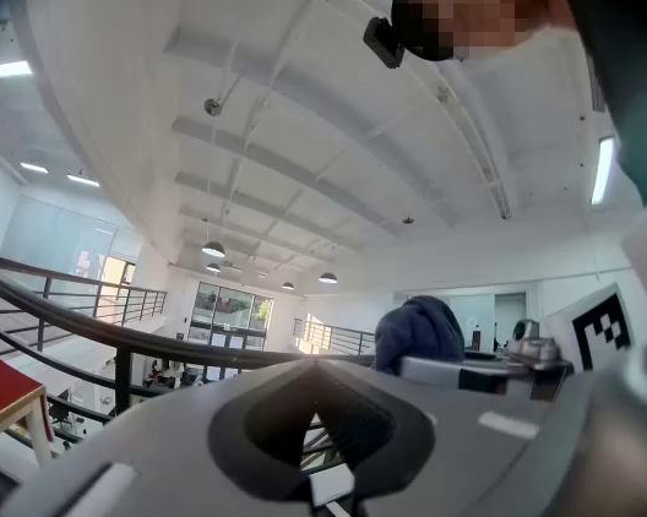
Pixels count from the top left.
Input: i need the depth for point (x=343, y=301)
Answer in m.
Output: 6.040 m
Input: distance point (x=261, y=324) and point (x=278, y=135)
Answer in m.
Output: 6.503 m
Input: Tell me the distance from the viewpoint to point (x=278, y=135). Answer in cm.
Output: 250.8 cm
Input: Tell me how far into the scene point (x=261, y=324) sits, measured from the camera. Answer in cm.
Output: 689.8 cm
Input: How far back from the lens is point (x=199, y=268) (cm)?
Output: 616.1 cm
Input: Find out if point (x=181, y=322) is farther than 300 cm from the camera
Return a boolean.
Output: true
